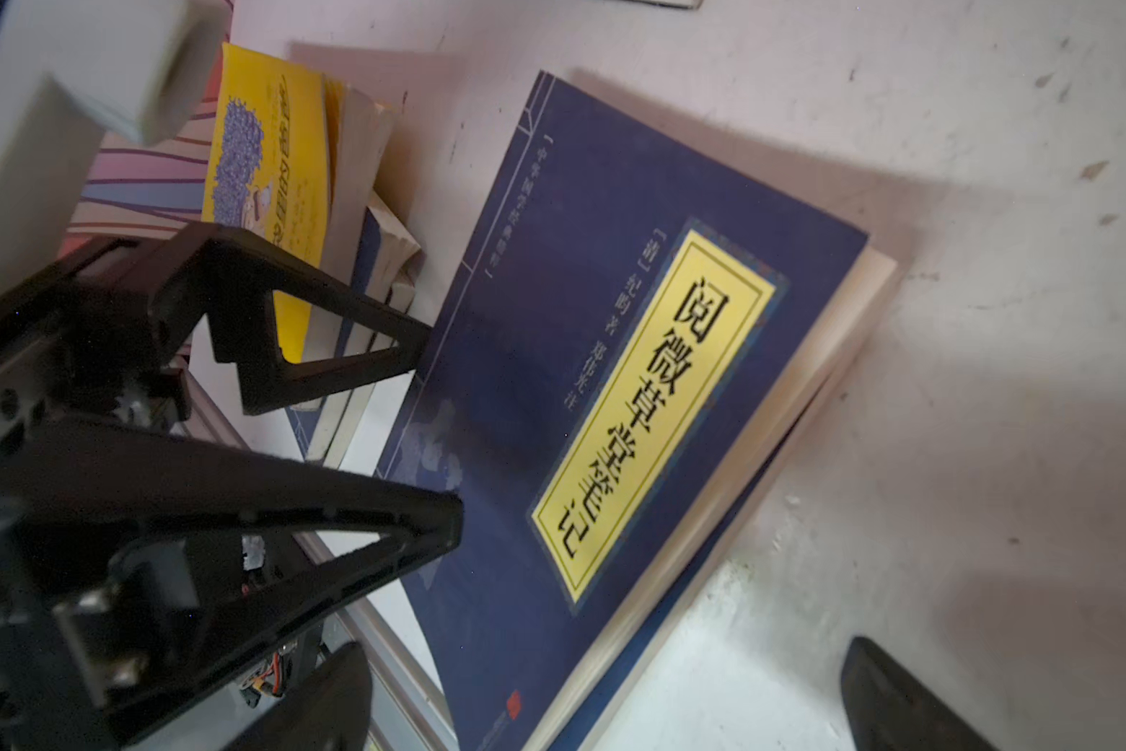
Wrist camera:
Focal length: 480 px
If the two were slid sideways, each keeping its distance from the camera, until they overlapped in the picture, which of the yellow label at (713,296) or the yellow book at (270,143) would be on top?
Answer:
The yellow label
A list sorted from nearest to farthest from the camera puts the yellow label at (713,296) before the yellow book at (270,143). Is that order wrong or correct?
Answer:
Correct
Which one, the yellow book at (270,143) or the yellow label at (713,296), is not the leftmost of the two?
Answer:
The yellow label
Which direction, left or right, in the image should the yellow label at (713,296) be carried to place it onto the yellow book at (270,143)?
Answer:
Left
